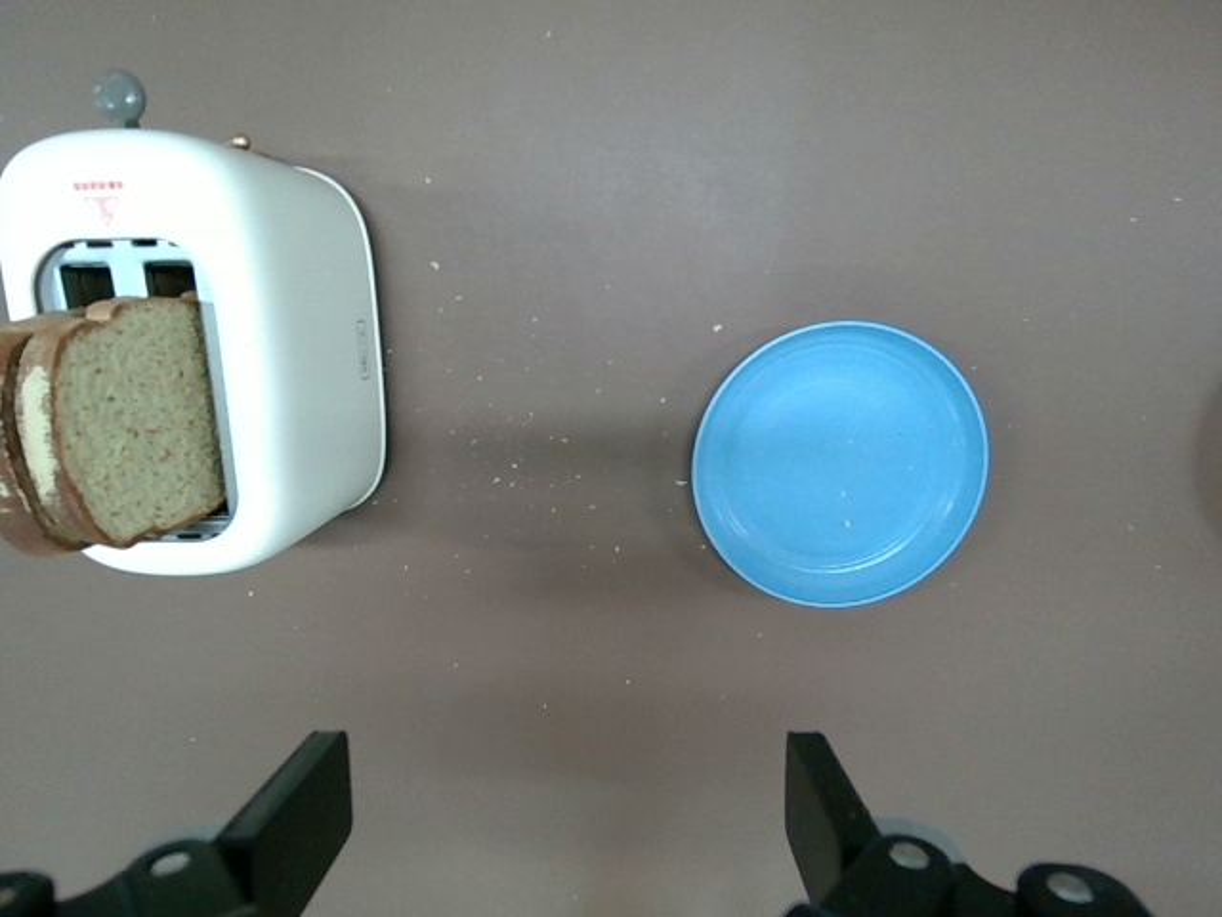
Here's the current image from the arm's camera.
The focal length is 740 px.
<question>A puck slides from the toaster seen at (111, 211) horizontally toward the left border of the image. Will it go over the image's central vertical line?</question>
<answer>no</answer>
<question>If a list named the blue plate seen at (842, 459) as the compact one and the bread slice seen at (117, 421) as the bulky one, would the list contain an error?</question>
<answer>yes</answer>
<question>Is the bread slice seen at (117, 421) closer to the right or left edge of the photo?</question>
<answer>left</answer>
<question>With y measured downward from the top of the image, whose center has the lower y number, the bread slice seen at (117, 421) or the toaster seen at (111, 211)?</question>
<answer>the toaster</answer>
